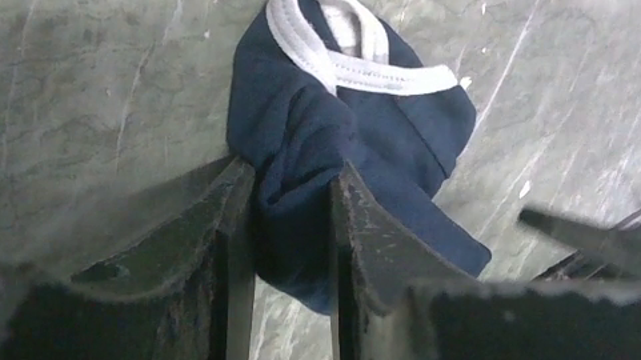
Could you work out how far sideways the hand needs to shift to line up with the navy blue underwear? From here, 18 mm right.
How much does the wrist need to advance for the fingertips to be even with the navy blue underwear? About 17 mm, forward only.
